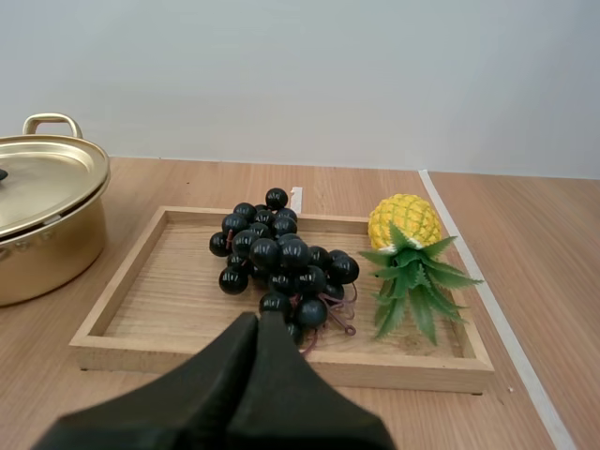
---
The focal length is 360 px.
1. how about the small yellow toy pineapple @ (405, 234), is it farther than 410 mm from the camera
no
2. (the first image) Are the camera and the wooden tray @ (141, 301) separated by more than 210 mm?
yes
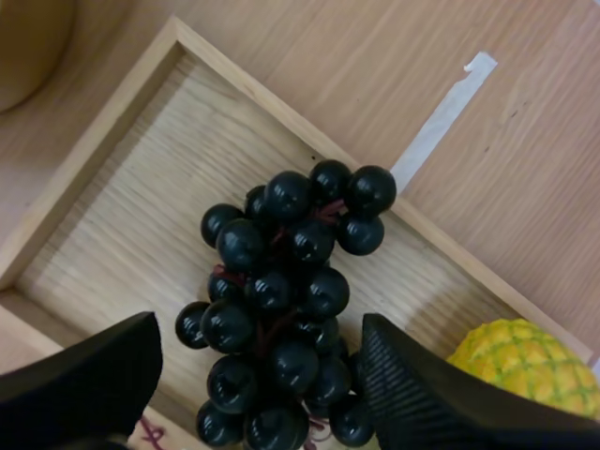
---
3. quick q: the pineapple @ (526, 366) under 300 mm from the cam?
yes
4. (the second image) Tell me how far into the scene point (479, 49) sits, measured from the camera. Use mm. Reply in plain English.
The distance from the camera to point (479, 49) is 188 mm.
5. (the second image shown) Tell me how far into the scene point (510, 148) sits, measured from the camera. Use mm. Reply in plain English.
The distance from the camera to point (510, 148) is 192 mm.
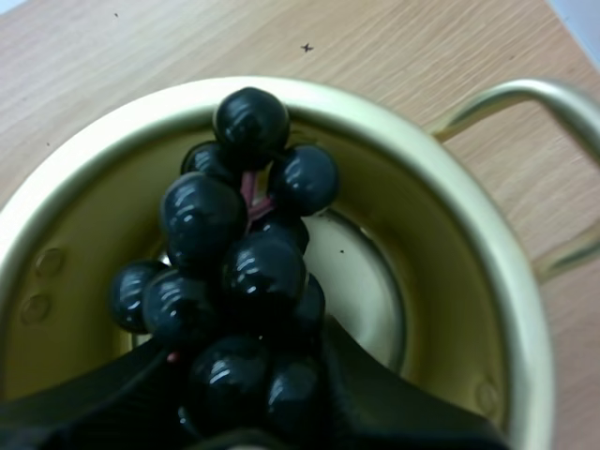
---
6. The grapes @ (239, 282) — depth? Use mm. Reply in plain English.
The grapes @ (239, 282) lie at roughly 83 mm from the camera.
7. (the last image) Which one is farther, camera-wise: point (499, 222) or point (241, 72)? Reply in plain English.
Checking point (499, 222) against point (241, 72), the farther from the camera turns out to be point (241, 72).
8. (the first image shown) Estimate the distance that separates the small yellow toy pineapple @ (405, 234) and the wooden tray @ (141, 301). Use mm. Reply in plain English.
The 3D distance between the small yellow toy pineapple @ (405, 234) and the wooden tray @ (141, 301) comes to 203 mm.
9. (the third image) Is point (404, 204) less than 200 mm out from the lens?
yes
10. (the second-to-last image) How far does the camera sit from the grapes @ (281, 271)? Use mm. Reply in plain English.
The image puts the grapes @ (281, 271) at a depth of 144 mm.
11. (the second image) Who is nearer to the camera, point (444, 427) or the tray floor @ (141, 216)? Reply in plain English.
Looking at point (444, 427) and the tray floor @ (141, 216), what sits nearer the lens is point (444, 427).
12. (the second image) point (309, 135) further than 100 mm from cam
yes
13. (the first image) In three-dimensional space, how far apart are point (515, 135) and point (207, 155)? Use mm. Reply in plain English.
A string stretched from point (515, 135) to point (207, 155) would measure 390 mm.
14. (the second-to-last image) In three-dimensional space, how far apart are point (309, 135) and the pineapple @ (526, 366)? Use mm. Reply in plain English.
distance from point (309, 135) to the pineapple @ (526, 366) is roughly 131 mm
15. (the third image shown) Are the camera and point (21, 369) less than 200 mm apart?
yes
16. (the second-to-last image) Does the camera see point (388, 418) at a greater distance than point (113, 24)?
no
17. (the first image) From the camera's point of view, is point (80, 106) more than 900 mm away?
no
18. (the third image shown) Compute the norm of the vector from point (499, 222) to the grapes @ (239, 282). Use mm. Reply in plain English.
In the real scene, point (499, 222) and the grapes @ (239, 282) are separated by 70 mm, point to point.
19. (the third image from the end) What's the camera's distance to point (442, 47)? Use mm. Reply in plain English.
From the lens, point (442, 47) is about 391 mm away.
